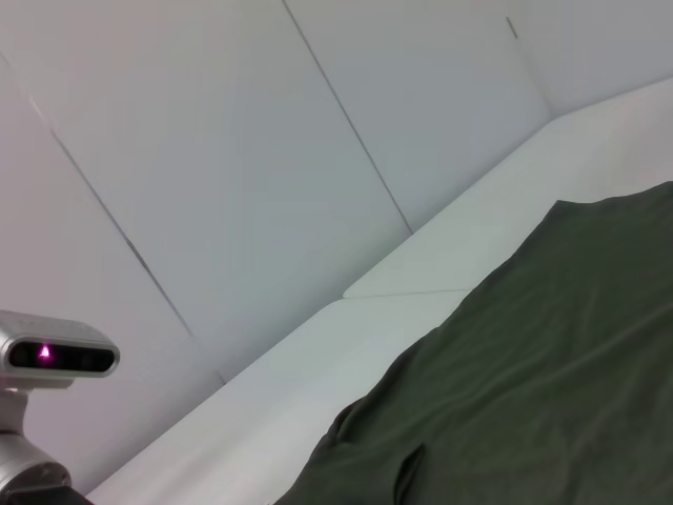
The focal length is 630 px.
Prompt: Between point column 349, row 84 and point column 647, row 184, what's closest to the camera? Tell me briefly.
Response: The closer one is point column 647, row 184.

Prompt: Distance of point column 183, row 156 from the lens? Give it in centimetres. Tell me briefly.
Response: About 89.6cm.

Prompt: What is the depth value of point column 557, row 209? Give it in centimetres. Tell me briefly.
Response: Its depth is about 72.9cm.

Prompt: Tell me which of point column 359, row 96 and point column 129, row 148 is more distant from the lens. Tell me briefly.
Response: Point column 359, row 96 is the more distant one.

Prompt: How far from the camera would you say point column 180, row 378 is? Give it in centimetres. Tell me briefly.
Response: Around 88.5cm.

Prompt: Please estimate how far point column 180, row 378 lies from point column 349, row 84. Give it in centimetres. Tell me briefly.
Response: Somewhere around 52.0cm.

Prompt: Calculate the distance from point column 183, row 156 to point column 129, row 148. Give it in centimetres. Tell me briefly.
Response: 7.1cm or so.

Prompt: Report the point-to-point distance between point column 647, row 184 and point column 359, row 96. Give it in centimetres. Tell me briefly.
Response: Estimated: 49.2cm.

